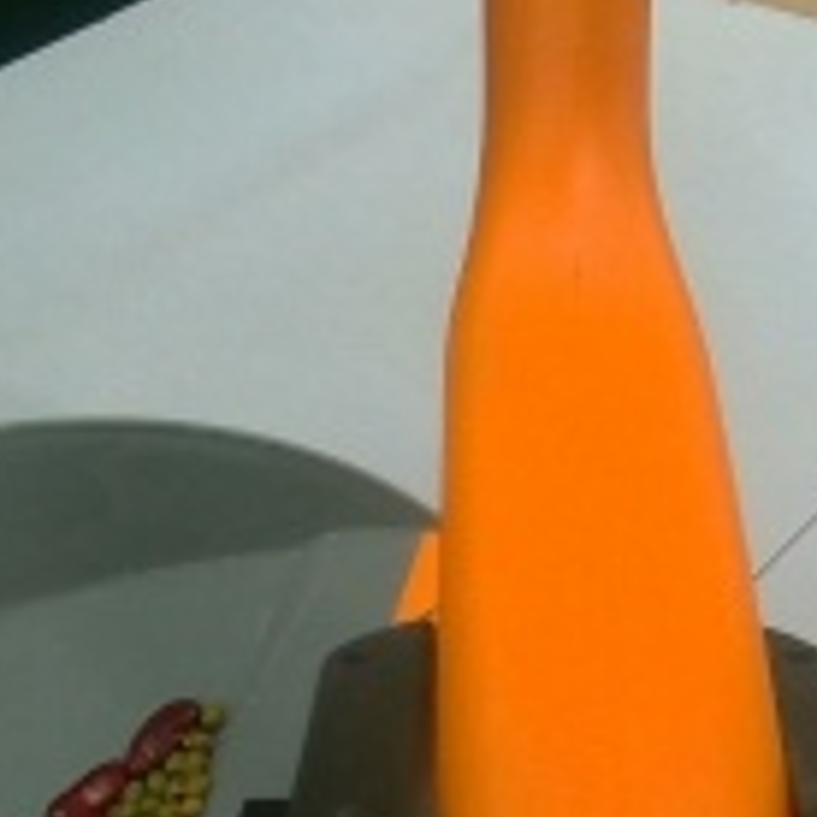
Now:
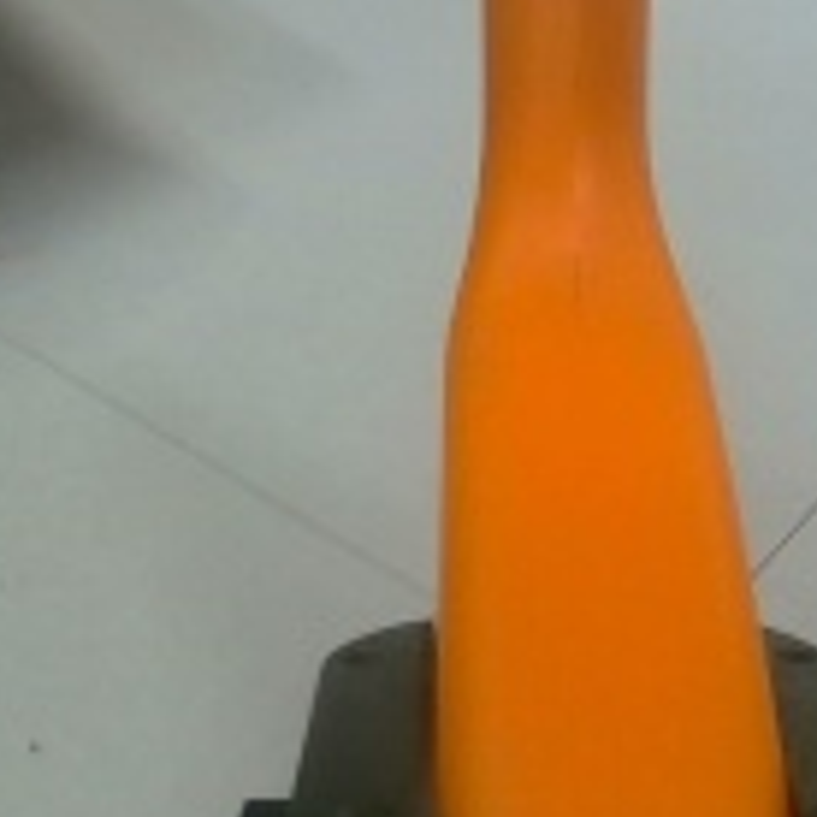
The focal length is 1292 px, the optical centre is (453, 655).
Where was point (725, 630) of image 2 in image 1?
moved
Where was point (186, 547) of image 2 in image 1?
out of view
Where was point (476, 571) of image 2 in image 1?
moved
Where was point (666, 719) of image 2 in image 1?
moved
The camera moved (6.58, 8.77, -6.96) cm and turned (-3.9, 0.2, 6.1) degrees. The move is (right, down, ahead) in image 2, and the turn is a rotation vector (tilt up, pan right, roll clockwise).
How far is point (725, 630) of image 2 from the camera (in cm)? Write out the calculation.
In image 1: it moved, so can't triangulate
Depth by eye ≈ 9.0 cm
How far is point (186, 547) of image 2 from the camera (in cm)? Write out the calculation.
In image 1: out of view, so can't triangulate
Depth by eye ≈ 24.3 cm
